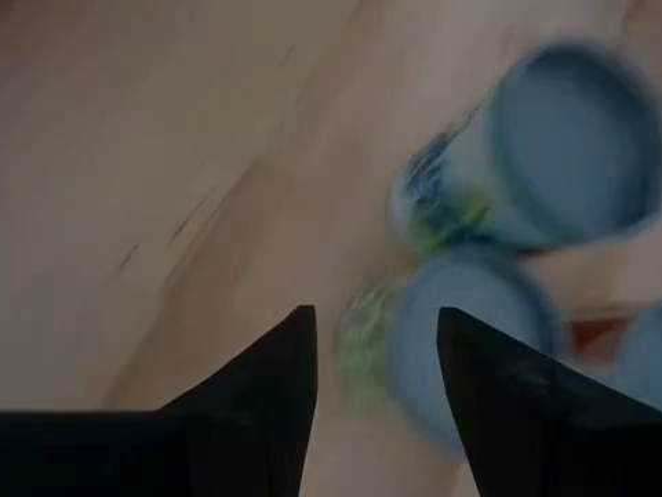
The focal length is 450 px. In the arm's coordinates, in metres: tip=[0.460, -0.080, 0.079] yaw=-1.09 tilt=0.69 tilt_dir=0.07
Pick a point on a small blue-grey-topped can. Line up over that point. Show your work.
Small blue-grey-topped can: pixel (544, 177)
Where the gripper would land: (309, 349)
Gap right in the image ~ 0.051 m
Gap up in the image ~ 0.047 m
Image right, in the arm's axes = (cos(yaw), sin(yaw)) = (cos(-1.09), sin(-1.09)) = (0.462, -0.887)
Image up, in the arm's axes = (-sin(yaw), cos(yaw)) = (0.887, 0.462)
Move = gap right * image right + gap up * image up = 0.051 * (0.462, -0.887) + 0.047 * (0.887, 0.462) = (0.065, -0.024) m
Target = tip + move = (0.460, -0.080) + (0.065, -0.024) = (0.525, -0.104) m
Length of the move = sqrt(0.065**2 + (-0.024)**2) = 0.069 m
Already lined up (within 0.02 m)? 0.069 >= 0.02, so no
